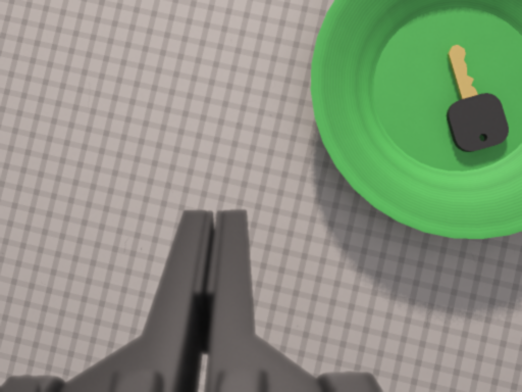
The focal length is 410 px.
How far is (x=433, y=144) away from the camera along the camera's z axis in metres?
0.205

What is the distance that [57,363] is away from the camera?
212 millimetres

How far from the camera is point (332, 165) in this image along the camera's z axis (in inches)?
8.29

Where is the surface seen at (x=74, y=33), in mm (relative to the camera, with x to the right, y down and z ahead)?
(-101, -87, 218)

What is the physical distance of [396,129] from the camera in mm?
206

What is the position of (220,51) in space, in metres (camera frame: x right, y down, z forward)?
(-0.022, -0.076, 0.215)

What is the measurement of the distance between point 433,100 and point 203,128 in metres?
0.119

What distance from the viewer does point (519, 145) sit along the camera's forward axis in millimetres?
203

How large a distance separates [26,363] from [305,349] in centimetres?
14.6

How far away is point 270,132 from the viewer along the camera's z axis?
0.212m

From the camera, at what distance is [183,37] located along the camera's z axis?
0.216 meters

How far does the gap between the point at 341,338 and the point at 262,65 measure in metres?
0.147

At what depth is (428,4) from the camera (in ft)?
0.676

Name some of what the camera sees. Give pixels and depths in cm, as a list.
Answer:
- key (473, 110): 20.2 cm
- plate (406, 105): 20.6 cm
